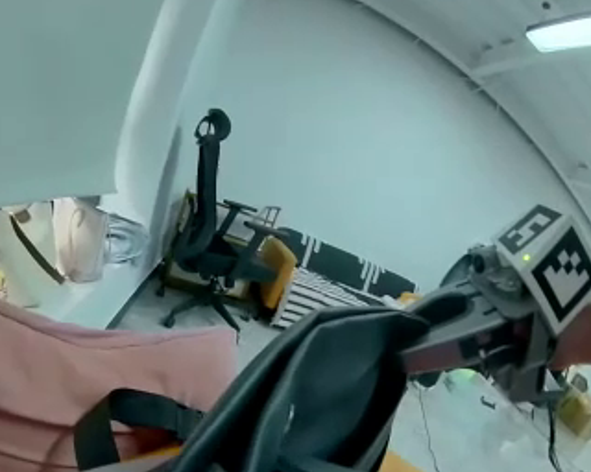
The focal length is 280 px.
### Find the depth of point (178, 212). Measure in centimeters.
~214.6cm

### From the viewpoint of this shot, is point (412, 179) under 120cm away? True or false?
False

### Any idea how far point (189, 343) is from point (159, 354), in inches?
~2.1in

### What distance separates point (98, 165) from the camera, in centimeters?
~95.7cm

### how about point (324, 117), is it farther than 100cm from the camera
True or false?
True

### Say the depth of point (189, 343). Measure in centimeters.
~33.8cm

